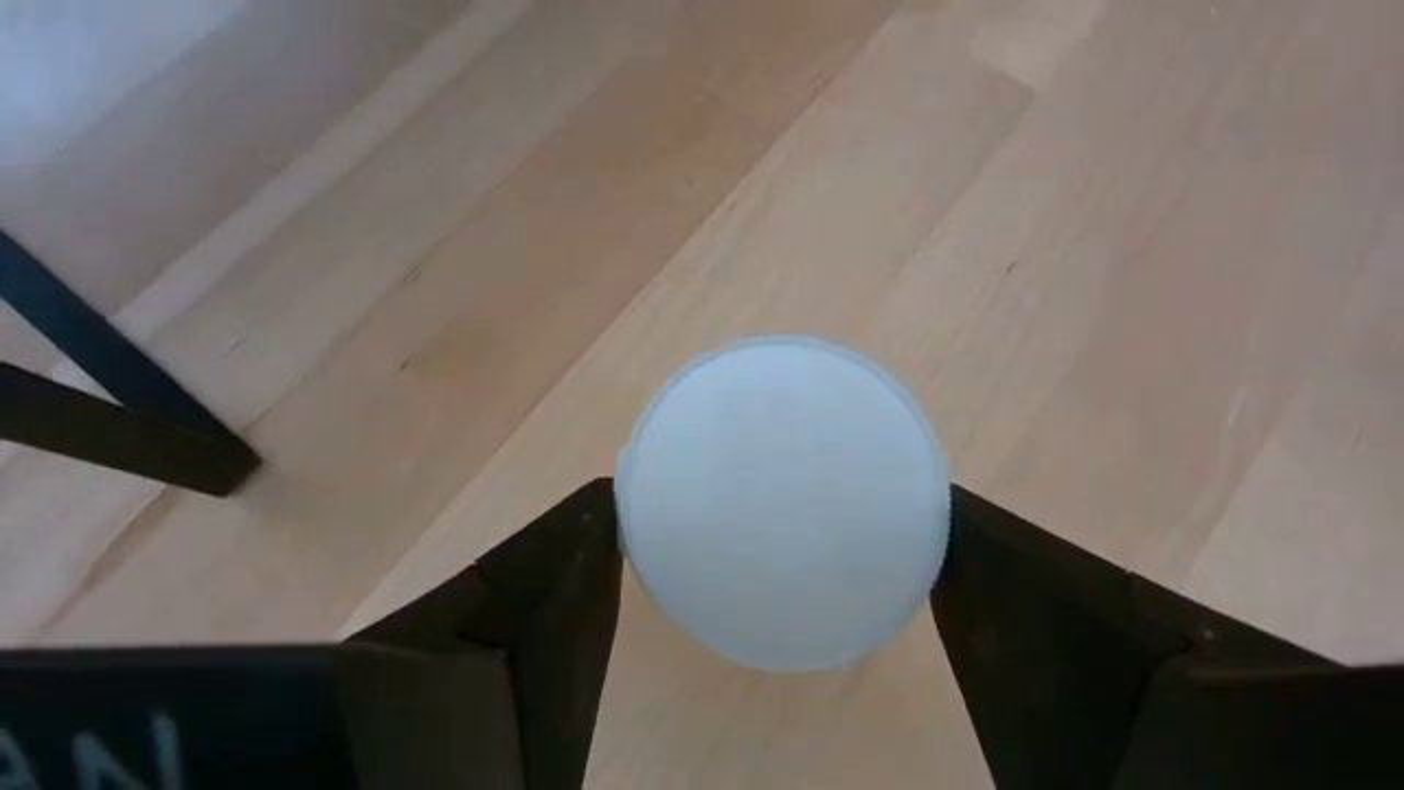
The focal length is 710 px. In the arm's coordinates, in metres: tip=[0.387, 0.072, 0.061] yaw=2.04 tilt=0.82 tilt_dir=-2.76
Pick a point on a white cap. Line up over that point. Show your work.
White cap: at (657, 576)
Where the gripper would land: (773, 526)
Error right in the picture ≈ -0.018 m
Error up in the picture ≈ -0.011 m
Picture right, in the arm's axes = (cos(yaw), sin(yaw)) = (cos(2.04), sin(2.04)) = (-0.452, 0.892)
Picture up, in the arm's axes = (-sin(yaw), cos(yaw)) = (-0.892, -0.452)
Move = error right × picture right + error up × picture up = -0.018 × (-0.452, 0.892) + (-0.011) × (-0.892, -0.452) = (0.018, -0.011) m
New position = tip + move = (0.387, 0.072) + (0.018, -0.011) = (0.405, 0.061) m
Length of the move = √(0.018² + (-0.011)²) = 0.021 m
Lined up before moving (within 0.02 m)? 0.021 ≥ 0.02, so no
